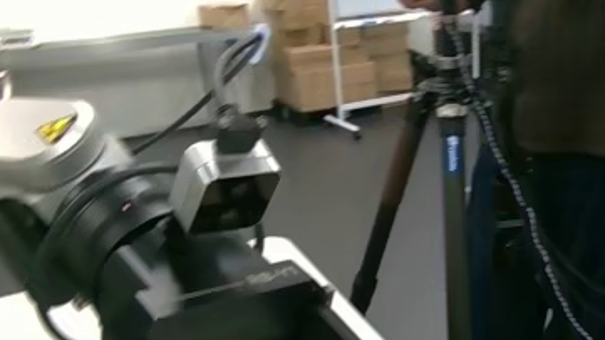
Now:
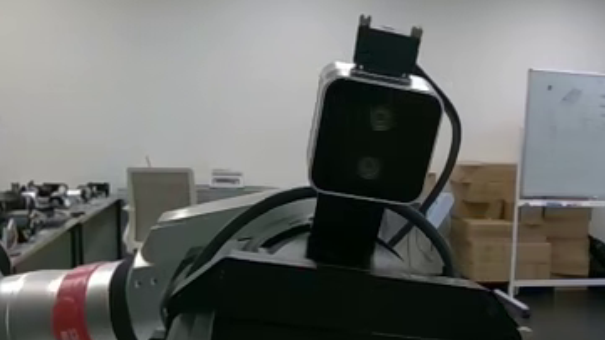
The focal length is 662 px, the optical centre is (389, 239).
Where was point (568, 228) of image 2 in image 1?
[388, 45]
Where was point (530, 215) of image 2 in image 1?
[349, 36]
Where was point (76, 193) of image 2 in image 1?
out of view
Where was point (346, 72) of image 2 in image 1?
moved
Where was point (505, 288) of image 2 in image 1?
[335, 113]
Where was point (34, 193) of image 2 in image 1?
out of view
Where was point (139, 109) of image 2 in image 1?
out of view
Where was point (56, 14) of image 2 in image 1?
out of view
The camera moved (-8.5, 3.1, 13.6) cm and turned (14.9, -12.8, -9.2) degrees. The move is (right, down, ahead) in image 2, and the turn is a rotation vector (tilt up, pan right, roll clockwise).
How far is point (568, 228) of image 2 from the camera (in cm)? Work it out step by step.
In image 1: (388, 45)
Lens distortion: small
With the camera's turn undone = (388, 45) rotated by (-14.9, 12.8, 9.2) degrees = (553, 234)
Shift in x = 553 - 568 = -15 px
Pixels from centre = 553 - 389 = 164 px
Depth = (focal length * move right - pixels from centre * move ahead) / shift = (662 * (-8.5) - 164 * 13.6) / (-15) = (-5627 - 2230.4) / (-15) = -7857.4 / (-15) = 523.8 cm
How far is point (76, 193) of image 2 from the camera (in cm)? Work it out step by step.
In image 1: out of view, so can't triangulate
Depth ~ 419.2 cm
